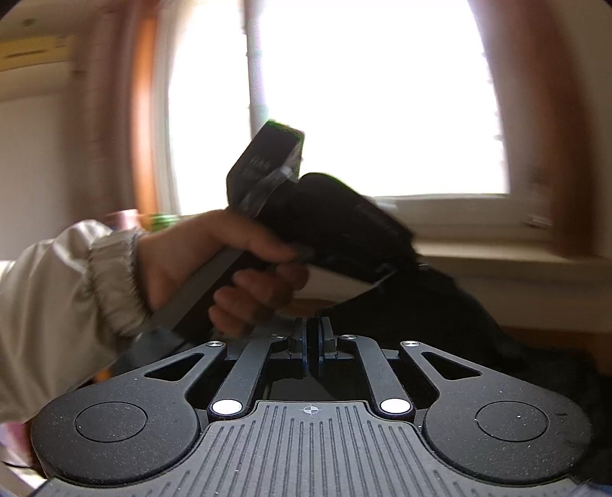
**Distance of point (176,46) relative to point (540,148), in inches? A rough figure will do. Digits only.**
59

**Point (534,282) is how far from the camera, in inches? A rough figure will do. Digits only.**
11

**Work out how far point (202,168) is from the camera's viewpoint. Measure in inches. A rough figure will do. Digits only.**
41

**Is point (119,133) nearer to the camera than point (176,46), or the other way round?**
point (176,46)

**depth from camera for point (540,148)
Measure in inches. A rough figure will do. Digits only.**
12

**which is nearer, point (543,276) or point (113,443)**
point (113,443)

